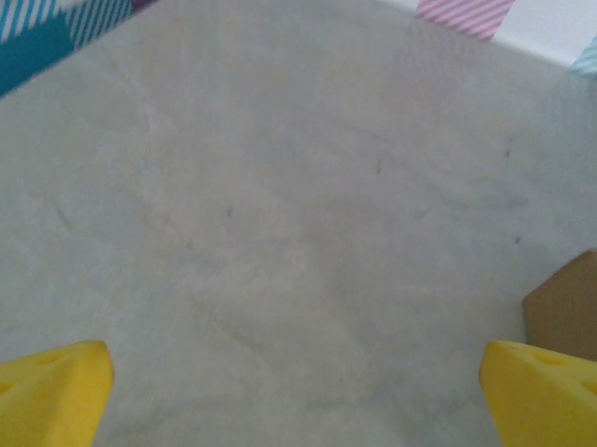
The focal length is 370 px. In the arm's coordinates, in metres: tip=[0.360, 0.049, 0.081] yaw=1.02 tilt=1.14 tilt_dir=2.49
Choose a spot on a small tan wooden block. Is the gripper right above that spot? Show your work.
Small tan wooden block: at (561, 307)
Where the gripper would land: (262, 415)
Error right in the picture ≈ 0.131 m
Error up in the picture ≈ 0.042 m
Picture right, in the arm's axes = (cos(yaw), sin(yaw)) = (cos(1.02), sin(1.02)) = (0.523, 0.852)
Picture up, in the arm's axes = (-sin(yaw), cos(yaw)) = (-0.852, 0.523)
Move = error right × picture right + error up × picture up = 0.131 × (0.523, 0.852) + 0.042 × (-0.852, 0.523) = (0.033, 0.134) m
Goal = tip + move = (0.360, 0.049) + (0.033, 0.134) = (0.393, 0.183) m
Distance to move = √(0.033² + 0.134²) = 0.138 m
Lined up (within 0.02 m)? 0.138 ≥ 0.02, so no
